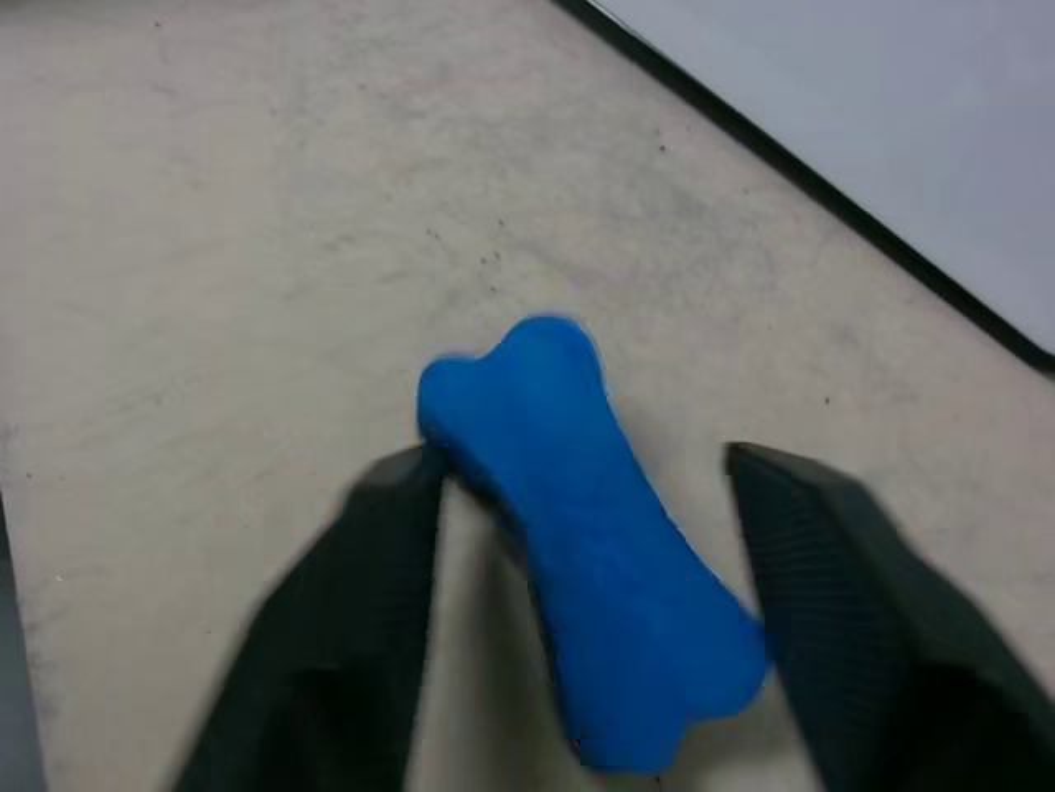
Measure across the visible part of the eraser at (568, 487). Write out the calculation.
Actual size ≈ 6.8 cm
Opposite edges: (498, 343), (685, 726)
Size in pixels = sqrt((685 - 498)^2 + (726 - 343)^2) = 426 px
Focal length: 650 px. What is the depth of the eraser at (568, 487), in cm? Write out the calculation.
Distance = focal length * actual size / size in pixels = 650 * 6.8 / 426 = 10.4 cm
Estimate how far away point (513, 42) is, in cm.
19.5
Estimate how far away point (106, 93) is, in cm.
17.0
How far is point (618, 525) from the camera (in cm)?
10.2
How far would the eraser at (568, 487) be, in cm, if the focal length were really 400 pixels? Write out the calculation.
Distance = focal length * actual size / size in pixels = 400 * 6.8 / 426 = 6.4 cm
